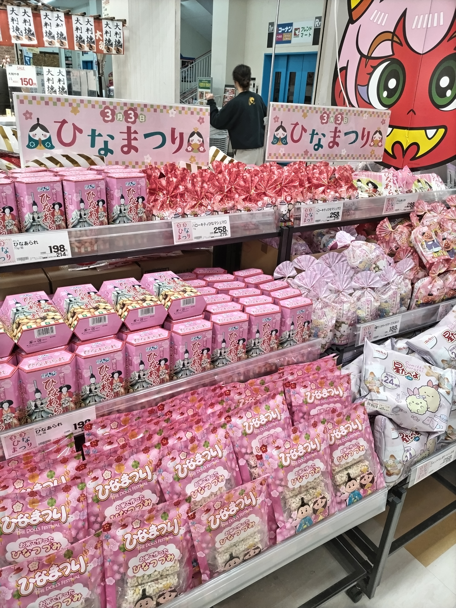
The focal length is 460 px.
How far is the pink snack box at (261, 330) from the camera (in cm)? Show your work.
Edge pixels: (262, 304), (262, 354)
True size ≈ 10.9 cm
Size in pixels = 354 - 304 = 50 px
Depth = focal length * true size / size in pixels = 460 * 10.9 / 50 = 100.3 cm
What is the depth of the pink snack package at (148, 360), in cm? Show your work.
Edge pixels: (147, 330), (147, 387)
True size ≈ 12.4 cm
Size in pixels = 387 - 330 = 57 px
Depth = focal length * true size / size in pixels = 460 * 12.4 / 57 = 100.1 cm
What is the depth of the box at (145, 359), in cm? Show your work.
Edge pixels: (146, 330), (146, 388)
True size ≈ 12.5 cm
Size in pixels = 388 - 330 = 58 px
Depth = focal length * true size / size in pixels = 460 * 12.5 / 58 = 99.1 cm
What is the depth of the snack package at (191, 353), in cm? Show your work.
Edge pixels: (191, 321), (191, 375)
True size ≈ 10.8 cm
Size in pixels = 375 - 321 = 54 px
Depth = focal length * true size / size in pixels = 460 * 10.8 / 54 = 92.0 cm
